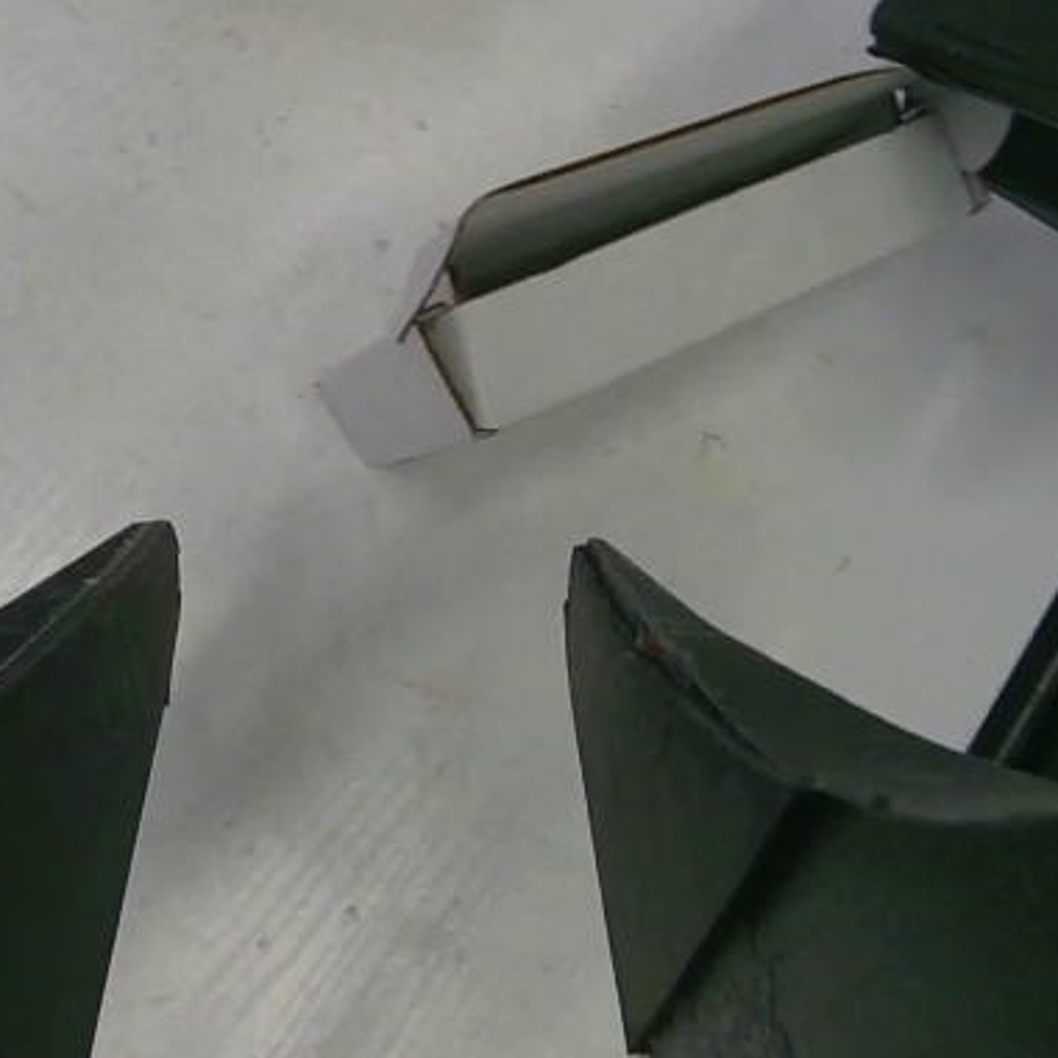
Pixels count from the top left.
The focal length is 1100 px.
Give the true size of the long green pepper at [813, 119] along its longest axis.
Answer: Not found
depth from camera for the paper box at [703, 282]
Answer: 8.4in
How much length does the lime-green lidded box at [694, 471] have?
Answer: Lime-green lidded box not visible
